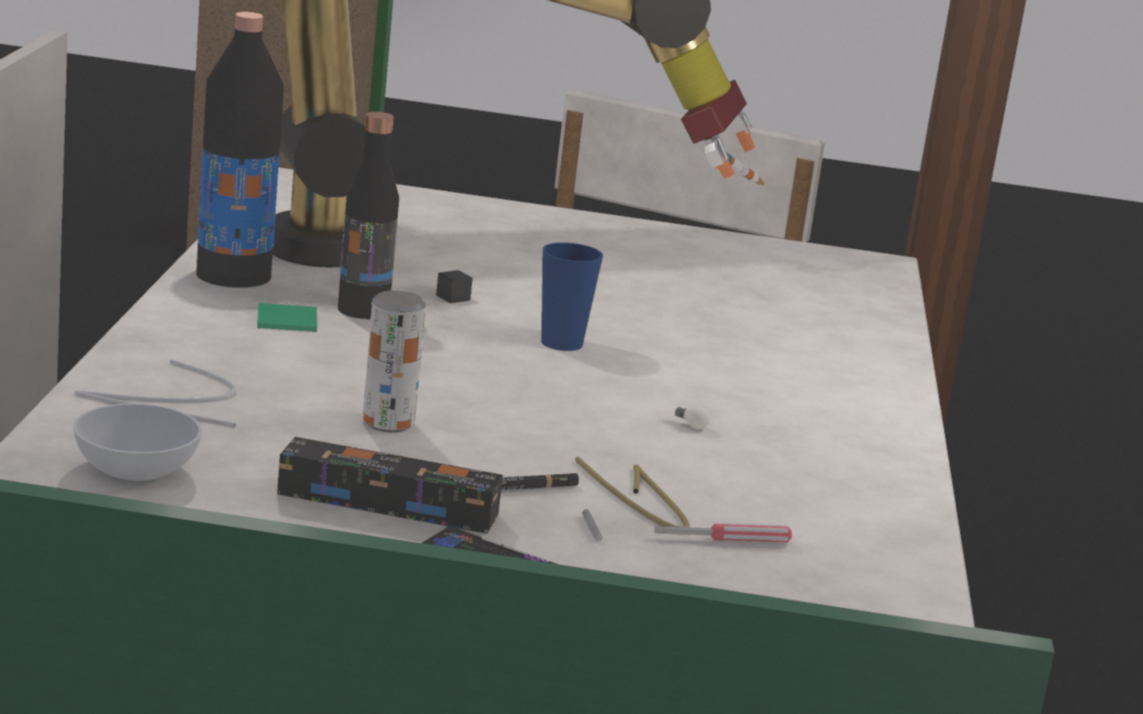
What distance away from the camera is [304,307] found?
7.768 feet

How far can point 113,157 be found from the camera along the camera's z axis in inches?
222.04

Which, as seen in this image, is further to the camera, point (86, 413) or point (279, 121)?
point (279, 121)

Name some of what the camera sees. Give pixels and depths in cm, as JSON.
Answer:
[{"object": "bottle", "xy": [370, 223], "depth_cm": 233.2}, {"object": "block", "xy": [454, 286], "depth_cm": 244.8}]

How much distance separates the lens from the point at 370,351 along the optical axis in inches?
80.97

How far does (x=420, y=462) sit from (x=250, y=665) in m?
0.384

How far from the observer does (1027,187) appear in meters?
6.461

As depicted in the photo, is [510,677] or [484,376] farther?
[484,376]

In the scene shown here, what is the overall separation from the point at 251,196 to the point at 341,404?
37.1 cm

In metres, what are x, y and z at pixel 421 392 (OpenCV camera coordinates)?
(-0.157, 0.037, 2.185)

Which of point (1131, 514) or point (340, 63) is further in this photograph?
point (1131, 514)

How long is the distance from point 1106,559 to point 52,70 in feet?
7.113

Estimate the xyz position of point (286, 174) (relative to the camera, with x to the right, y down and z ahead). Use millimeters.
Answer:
(-393, -252, 2876)

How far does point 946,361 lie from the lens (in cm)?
337.2

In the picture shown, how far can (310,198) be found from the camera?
2520 millimetres

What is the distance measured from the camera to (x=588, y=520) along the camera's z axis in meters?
1.921

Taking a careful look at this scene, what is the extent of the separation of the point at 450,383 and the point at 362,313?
7.93 inches

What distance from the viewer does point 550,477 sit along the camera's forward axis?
78.32 inches
